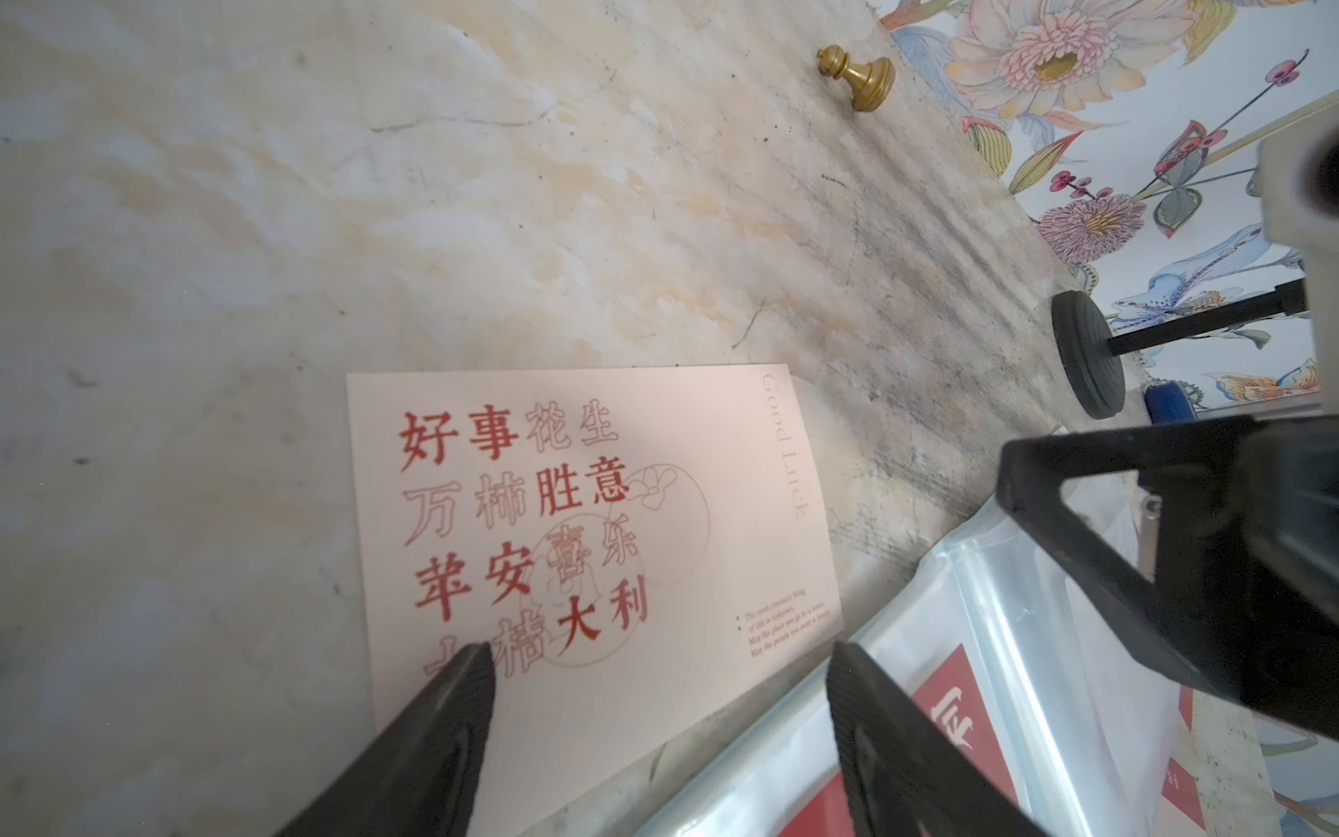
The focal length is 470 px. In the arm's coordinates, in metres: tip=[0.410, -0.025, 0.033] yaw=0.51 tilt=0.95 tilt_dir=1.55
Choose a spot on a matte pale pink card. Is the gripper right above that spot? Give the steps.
Matte pale pink card: pixel (593, 538)
Where the gripper would land: (604, 656)
Error right in the picture ≈ -0.004 m
Error up in the picture ≈ 0.025 m
Picture right, in the arm's axes = (cos(yaw), sin(yaw)) = (cos(0.51), sin(0.51)) = (0.873, 0.488)
Picture up, in the arm's axes = (-sin(yaw), cos(yaw)) = (-0.488, 0.873)
Move = error right × picture right + error up × picture up = -0.004 × (0.873, 0.488) + 0.025 × (-0.488, 0.873) = (-0.016, 0.020) m
Target = tip + move = (0.410, -0.025) + (-0.016, 0.020) = (0.394, -0.005) m
Distance to move = √((-0.016)² + 0.020²) = 0.026 m
Lined up (within 0.02 m)? 0.026 ≥ 0.02, so no
